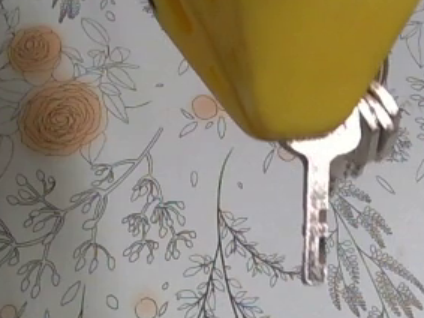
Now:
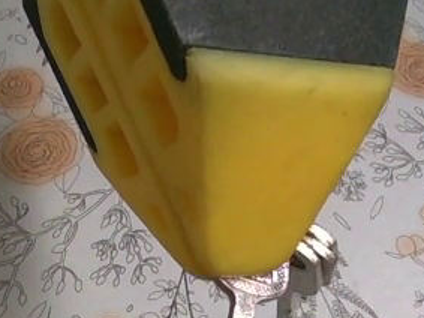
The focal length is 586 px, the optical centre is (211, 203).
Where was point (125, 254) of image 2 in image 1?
[157, 228]
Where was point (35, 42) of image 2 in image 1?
out of view
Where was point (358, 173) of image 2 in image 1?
[403, 130]
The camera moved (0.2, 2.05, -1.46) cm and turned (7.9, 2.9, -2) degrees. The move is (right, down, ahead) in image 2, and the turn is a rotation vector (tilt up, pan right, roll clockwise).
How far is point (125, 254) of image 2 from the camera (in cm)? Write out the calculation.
In image 1: (157, 228)
Lens distortion: small
Without the rotation = (157, 228) rotated by (-7.9, -2.9, 2) degrees = (124, 308)
Parallax in y = 308 − 254 = 54 px
Pixels from centre = 308 − 203 = 105 px
Depth = (focal length × move down − pixels from centre × move ahead) ÷ parallax = (586 × 2.05 − 105 × (-1.46)) ÷ 54 = (1201.3 − (-153.3)) ÷ 54 = 1354.6 ÷ 54 = 25.1 cm
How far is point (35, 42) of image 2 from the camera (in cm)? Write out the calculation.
In image 1: out of view, so can't triangulate
Depth ≈ 31.3 cm
